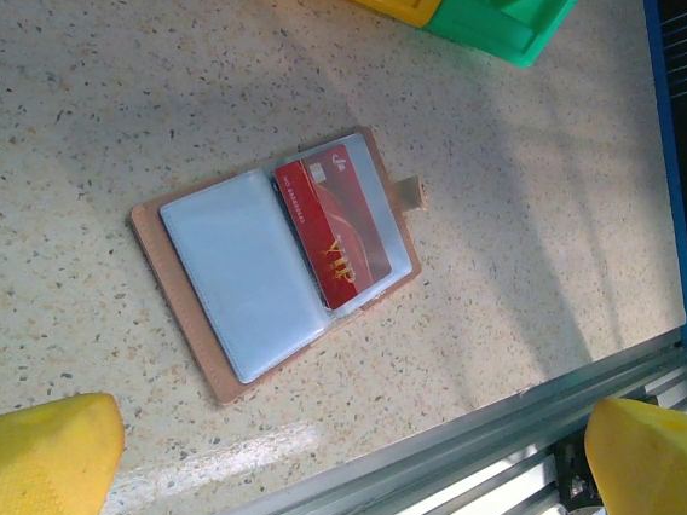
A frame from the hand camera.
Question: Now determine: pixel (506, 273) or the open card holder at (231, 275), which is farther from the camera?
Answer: Pixel (506, 273)

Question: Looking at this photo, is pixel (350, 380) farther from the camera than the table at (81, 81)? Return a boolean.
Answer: True

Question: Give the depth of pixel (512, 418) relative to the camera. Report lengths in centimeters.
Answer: Around 38.2 cm

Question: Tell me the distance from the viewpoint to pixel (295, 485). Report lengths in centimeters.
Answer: Around 25.5 cm

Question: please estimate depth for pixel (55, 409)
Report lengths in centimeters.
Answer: Around 8.2 cm

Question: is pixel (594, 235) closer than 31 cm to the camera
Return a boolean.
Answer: False

